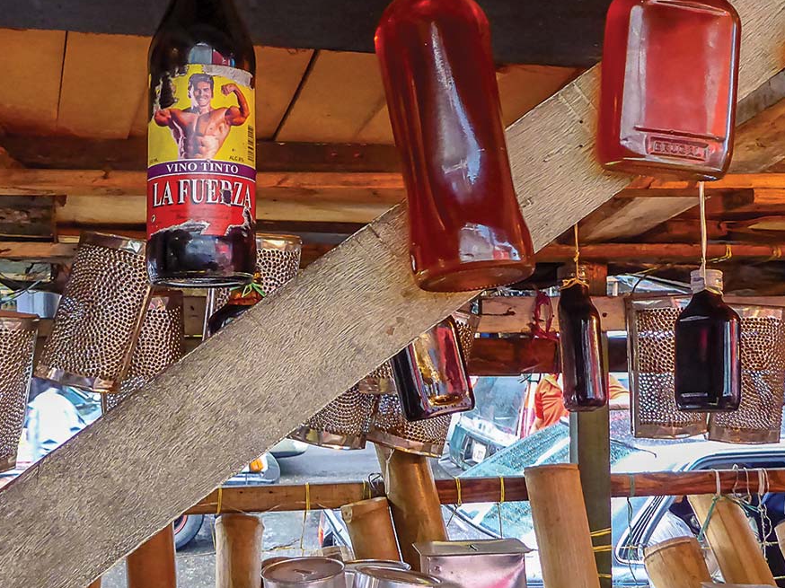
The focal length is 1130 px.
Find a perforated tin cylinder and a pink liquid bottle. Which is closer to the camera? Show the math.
Perforated tin cylinder: pixel (97, 314), depth: about 143.9 cm
Pink liquid bottle: pixel (670, 64), depth: about 79.4 cm
Depths: 79.4 < 143.9
Answer: pink liquid bottle
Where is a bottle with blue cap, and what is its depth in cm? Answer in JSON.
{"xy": [200, 118], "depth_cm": 73.3}
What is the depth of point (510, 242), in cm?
74.4
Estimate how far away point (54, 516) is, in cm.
73.1
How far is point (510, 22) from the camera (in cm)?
119.3
